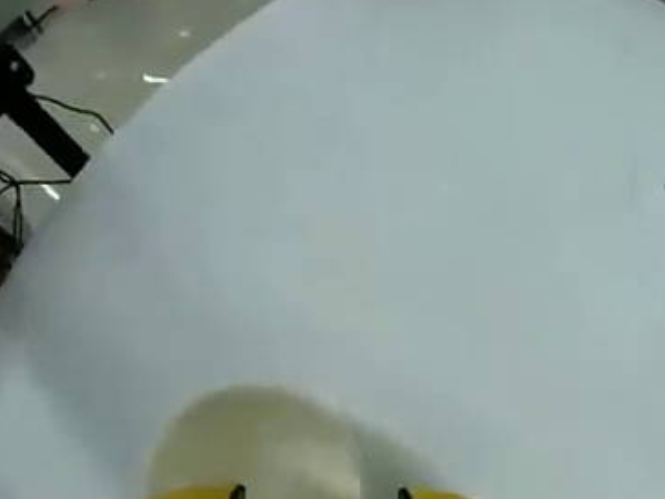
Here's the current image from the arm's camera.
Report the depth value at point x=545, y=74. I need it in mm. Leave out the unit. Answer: 277
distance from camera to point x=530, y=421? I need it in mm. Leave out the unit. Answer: 152
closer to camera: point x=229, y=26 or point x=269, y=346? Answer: point x=269, y=346
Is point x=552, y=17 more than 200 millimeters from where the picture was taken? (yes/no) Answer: yes
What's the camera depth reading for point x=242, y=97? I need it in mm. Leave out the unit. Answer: 320
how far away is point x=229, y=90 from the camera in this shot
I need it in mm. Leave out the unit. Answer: 332
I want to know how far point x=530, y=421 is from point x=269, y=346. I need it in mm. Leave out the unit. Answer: 140
